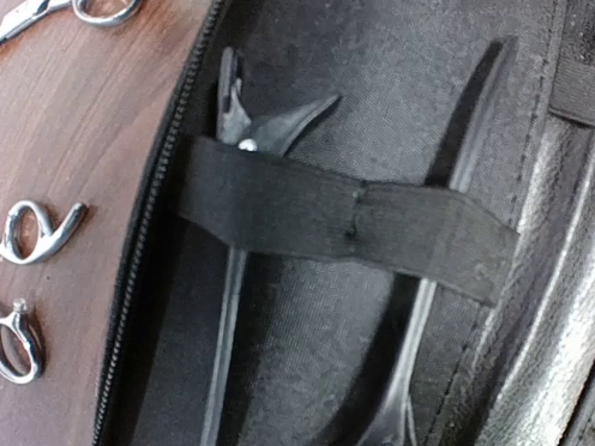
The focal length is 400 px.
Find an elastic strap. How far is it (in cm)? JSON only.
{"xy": [348, 218], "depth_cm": 8.7}
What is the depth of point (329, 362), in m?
0.093
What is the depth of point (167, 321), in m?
0.101
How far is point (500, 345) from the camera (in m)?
0.090
